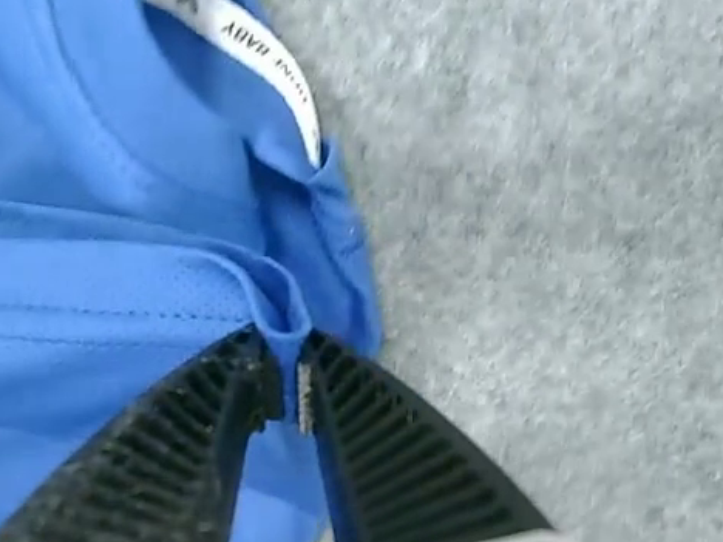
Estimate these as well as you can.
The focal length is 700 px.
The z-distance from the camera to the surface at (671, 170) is 19.2 cm.
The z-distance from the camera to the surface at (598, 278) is 19.6 cm.
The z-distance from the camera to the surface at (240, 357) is 12.2 cm.
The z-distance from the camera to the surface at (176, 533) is 8.5 cm.
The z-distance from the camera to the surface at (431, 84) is 17.7 cm.
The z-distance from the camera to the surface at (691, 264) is 19.9 cm.
